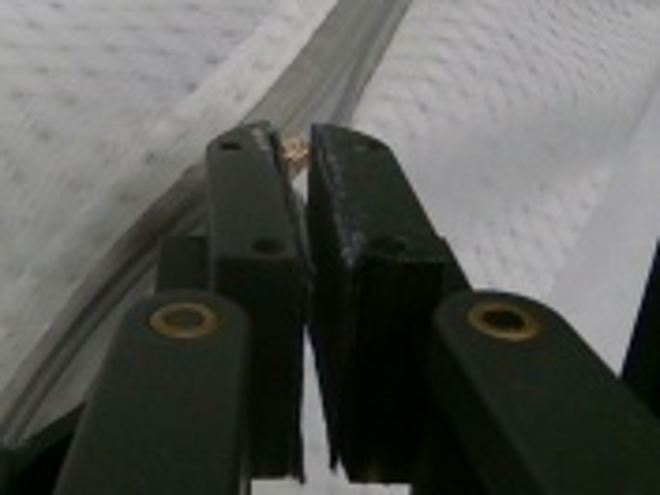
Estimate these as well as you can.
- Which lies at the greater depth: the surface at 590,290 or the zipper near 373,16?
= surface at 590,290
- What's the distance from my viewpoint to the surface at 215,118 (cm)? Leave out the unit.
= 14.2
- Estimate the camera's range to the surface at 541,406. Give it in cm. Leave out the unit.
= 6.5
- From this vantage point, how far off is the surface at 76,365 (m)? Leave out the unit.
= 0.113
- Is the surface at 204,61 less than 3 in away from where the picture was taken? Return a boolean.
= false
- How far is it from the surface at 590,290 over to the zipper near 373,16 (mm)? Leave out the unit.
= 98
